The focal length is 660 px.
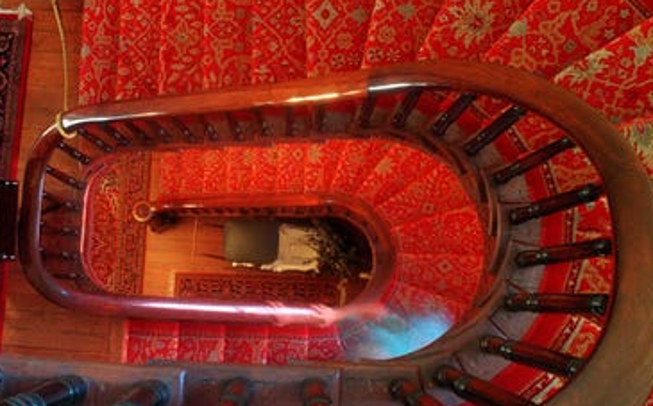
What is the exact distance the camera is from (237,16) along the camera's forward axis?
300cm

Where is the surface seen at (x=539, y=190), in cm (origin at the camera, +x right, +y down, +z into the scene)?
(70, -4, 224)

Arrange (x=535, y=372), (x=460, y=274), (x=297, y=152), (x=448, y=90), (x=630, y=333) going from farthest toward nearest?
(x=297, y=152)
(x=460, y=274)
(x=535, y=372)
(x=448, y=90)
(x=630, y=333)

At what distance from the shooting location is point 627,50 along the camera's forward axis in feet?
6.94

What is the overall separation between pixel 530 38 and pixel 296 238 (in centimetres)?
218

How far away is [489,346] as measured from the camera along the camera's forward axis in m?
1.70

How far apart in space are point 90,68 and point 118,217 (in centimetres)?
92

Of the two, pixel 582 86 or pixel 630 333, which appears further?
pixel 582 86

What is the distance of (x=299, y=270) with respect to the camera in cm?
412

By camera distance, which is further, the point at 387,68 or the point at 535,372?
the point at 535,372

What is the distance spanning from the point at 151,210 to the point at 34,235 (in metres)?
0.97

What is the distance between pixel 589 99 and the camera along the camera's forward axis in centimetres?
217

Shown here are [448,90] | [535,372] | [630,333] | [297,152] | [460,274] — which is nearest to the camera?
[630,333]

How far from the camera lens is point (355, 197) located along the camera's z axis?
11.6ft

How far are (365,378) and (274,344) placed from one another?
6.80ft

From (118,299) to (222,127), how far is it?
40.4 inches

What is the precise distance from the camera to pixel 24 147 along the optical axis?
3.59 m

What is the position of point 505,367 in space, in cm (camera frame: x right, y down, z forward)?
(52, 48, 198)

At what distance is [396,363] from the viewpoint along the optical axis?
5.58ft

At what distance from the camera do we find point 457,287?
3149 mm

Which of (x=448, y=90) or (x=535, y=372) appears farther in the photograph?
(x=535, y=372)

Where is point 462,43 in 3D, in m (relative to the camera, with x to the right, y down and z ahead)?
(0.47, -0.56, 2.37)

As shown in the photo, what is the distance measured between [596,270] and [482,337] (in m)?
0.51
